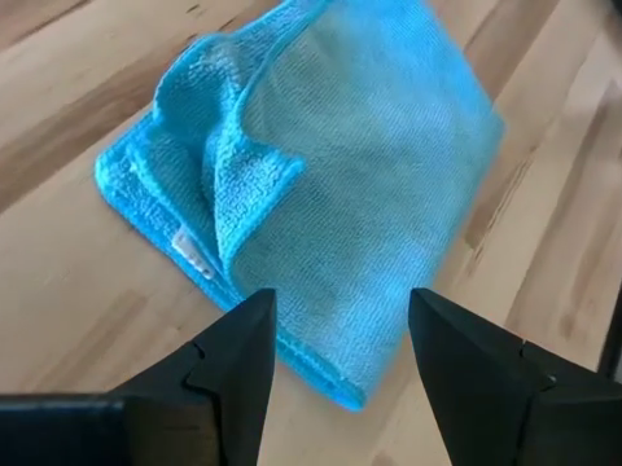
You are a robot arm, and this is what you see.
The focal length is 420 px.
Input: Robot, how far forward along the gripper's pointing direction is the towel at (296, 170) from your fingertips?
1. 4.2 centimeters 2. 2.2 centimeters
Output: 1
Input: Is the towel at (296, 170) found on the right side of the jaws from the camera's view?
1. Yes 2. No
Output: 2
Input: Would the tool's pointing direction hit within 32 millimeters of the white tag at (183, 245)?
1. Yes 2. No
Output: 2
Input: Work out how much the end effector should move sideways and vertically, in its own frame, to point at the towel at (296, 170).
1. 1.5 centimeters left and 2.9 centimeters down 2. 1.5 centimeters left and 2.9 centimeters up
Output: 2
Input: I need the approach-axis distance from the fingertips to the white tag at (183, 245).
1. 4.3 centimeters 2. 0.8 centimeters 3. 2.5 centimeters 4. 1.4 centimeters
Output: 1
